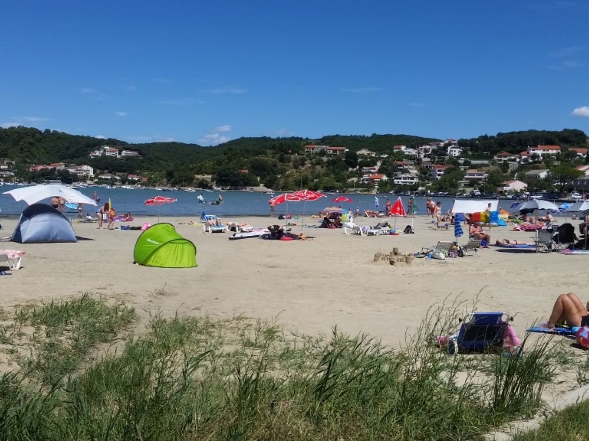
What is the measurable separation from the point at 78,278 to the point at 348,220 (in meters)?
18.6

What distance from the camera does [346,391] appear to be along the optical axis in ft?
13.6

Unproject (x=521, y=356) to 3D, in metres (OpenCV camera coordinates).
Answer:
(1.90, 1.14, 4.81)

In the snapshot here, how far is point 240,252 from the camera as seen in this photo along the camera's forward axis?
17.1 metres

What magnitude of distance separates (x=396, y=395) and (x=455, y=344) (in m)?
1.80

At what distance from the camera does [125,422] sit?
354 cm

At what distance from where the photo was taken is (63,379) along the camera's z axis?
4.95 m

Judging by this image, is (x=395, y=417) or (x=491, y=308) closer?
(x=395, y=417)

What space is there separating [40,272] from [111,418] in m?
8.91

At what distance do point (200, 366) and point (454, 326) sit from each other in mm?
2407

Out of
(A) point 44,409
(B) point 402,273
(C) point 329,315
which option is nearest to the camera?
(A) point 44,409

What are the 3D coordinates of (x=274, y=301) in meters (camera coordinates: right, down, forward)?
(-0.33, 1.33, 9.45)

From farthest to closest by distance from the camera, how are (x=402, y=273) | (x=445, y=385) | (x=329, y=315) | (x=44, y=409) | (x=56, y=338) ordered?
(x=402, y=273) > (x=329, y=315) > (x=56, y=338) > (x=445, y=385) > (x=44, y=409)

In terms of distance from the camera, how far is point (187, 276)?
1200cm

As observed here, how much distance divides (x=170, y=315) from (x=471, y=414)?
5002 mm

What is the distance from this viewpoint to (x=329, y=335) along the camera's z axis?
23.4ft

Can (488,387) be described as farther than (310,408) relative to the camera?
Yes

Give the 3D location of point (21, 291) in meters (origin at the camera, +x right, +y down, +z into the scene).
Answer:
(-4.44, 1.15, 9.26)

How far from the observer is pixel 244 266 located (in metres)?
14.0

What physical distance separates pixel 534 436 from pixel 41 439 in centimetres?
314

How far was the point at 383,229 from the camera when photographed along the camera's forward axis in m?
24.9

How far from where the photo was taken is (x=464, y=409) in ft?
13.8
